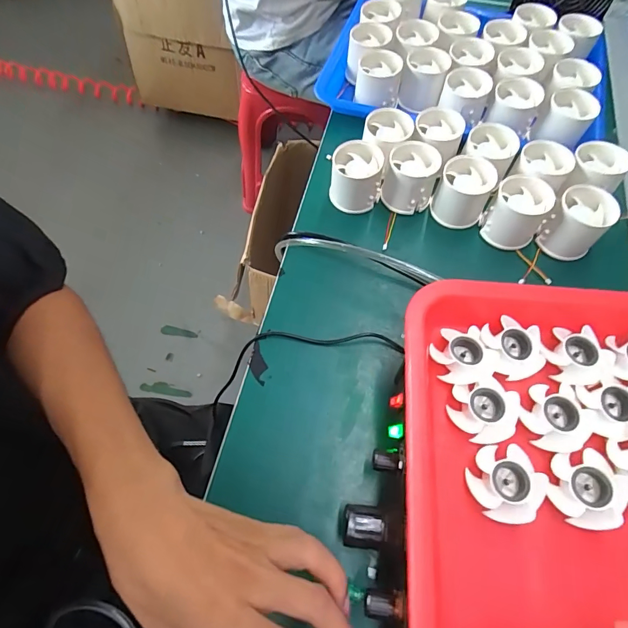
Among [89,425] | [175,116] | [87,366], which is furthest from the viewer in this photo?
[175,116]

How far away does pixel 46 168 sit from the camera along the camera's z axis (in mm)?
1564

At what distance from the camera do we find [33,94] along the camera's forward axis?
1.630 metres

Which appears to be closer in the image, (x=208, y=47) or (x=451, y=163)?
(x=451, y=163)

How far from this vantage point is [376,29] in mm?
508

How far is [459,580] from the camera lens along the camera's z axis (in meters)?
0.241

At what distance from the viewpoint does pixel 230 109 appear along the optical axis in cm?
146.4

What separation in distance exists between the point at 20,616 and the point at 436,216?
503mm

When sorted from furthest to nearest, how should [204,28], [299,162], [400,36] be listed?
[204,28]
[299,162]
[400,36]

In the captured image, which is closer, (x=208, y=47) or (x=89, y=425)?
(x=89, y=425)

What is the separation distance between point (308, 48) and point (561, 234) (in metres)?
0.696

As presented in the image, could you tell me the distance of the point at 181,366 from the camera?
1.126m

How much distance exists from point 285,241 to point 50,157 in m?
1.630

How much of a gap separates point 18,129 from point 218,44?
92.5 cm

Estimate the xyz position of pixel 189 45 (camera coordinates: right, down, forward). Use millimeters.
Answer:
(-388, -836, 1258)

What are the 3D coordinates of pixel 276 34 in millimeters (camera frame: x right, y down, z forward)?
(-78, -579, 839)

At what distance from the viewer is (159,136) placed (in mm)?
1598

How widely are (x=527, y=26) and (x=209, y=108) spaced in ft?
4.035

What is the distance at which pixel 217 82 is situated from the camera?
1.381m

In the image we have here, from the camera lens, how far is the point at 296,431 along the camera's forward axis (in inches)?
13.42

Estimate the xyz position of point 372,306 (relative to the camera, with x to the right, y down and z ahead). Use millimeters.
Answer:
(57, -7, 395)

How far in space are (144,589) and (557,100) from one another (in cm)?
58.4

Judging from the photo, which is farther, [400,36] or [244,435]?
[400,36]
